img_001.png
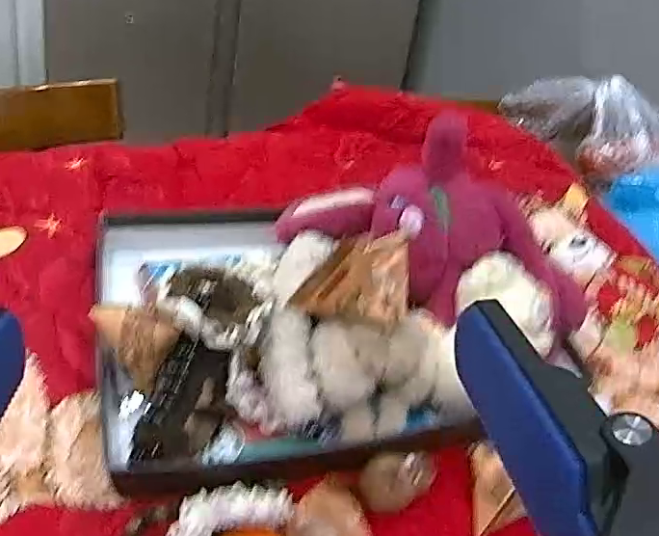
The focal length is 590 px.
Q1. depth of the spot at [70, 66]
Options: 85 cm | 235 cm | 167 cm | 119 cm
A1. 119 cm

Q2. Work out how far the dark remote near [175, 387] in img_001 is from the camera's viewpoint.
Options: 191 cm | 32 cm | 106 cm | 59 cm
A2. 32 cm

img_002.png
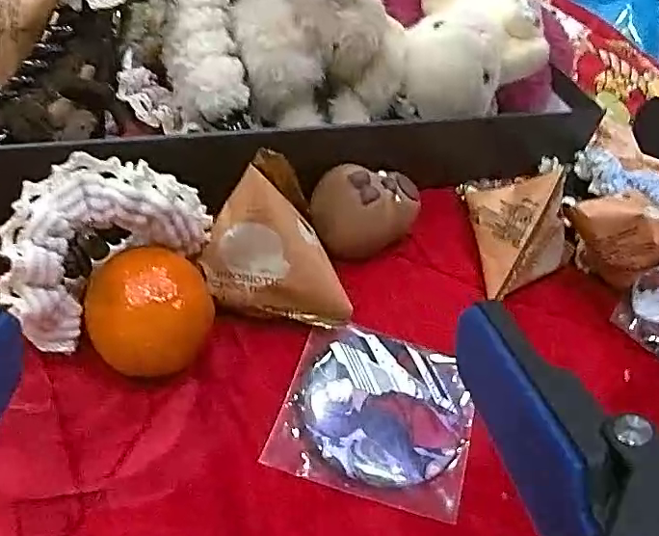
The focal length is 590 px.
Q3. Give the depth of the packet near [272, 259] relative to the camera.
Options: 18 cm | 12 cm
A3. 18 cm

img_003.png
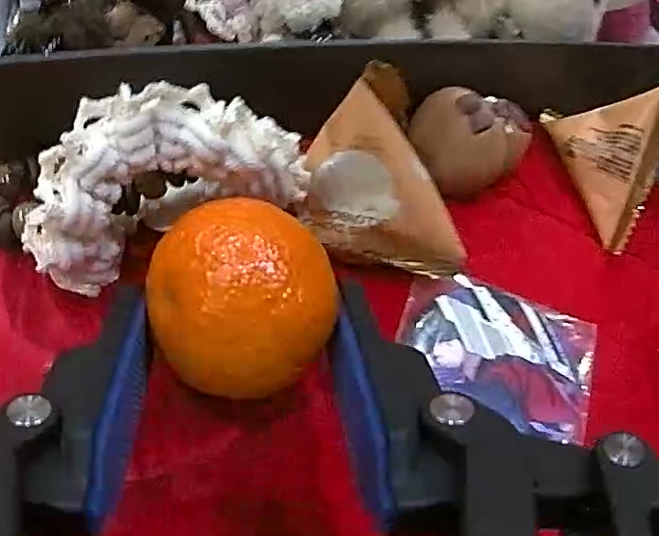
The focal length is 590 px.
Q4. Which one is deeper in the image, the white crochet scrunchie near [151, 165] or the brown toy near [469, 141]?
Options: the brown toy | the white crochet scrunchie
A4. the brown toy

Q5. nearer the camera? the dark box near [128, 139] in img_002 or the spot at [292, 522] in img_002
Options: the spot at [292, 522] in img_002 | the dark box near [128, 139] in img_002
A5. the spot at [292, 522] in img_002

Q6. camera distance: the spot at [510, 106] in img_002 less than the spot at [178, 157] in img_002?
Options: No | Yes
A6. No

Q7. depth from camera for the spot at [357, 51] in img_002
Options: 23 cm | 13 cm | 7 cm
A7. 23 cm

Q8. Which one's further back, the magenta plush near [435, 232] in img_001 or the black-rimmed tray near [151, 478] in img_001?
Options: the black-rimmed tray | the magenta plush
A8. the magenta plush

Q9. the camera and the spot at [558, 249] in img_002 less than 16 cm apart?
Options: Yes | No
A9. No

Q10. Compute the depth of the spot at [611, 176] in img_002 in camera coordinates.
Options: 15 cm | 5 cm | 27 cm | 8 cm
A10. 27 cm

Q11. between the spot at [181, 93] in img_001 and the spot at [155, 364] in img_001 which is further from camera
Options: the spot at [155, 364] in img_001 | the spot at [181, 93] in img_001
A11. the spot at [181, 93] in img_001

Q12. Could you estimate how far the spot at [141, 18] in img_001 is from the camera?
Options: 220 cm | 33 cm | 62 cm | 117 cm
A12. 117 cm

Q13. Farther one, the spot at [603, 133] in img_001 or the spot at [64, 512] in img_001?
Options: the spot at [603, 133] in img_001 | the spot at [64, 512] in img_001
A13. the spot at [603, 133] in img_001

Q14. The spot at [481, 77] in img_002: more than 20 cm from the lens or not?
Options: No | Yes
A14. Yes

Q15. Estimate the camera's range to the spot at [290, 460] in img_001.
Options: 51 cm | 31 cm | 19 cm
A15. 31 cm

